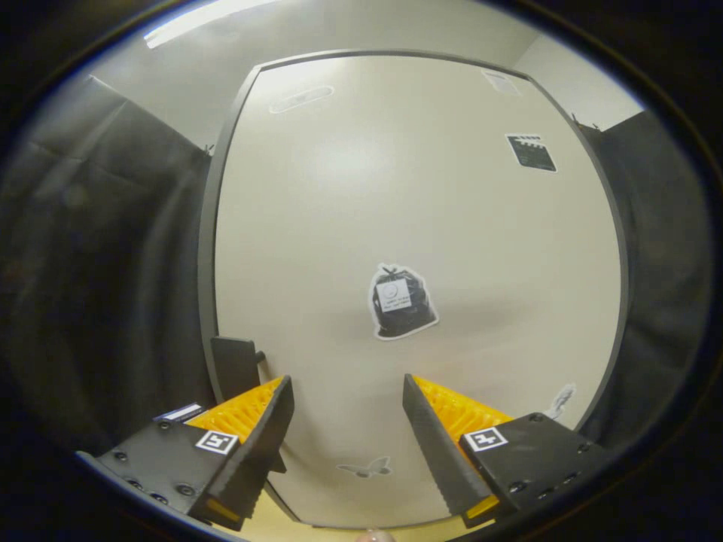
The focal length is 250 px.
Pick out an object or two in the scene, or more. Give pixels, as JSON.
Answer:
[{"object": "black bag sticker", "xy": [401, 301]}, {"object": "dark handle", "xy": [235, 365]}, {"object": "shoe cabinet door", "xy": [408, 226]}, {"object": "ceiling light strip", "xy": [205, 19]}]

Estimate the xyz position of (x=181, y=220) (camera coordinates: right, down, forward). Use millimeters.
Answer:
(-632, -212, 685)

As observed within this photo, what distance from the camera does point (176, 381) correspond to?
550 millimetres

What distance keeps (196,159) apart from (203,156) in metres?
0.06

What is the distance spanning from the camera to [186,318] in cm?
67.6

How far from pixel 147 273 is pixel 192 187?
16.71 inches

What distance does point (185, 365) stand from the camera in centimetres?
61.5

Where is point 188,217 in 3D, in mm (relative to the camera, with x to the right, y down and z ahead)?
(-628, -235, 723)

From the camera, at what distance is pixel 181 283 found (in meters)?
0.68

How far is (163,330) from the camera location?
0.56 m

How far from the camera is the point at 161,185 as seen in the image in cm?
56.5

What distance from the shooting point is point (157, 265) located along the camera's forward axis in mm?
575

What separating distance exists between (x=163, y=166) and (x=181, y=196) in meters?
0.16

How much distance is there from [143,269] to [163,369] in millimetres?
354

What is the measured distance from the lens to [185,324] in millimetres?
664
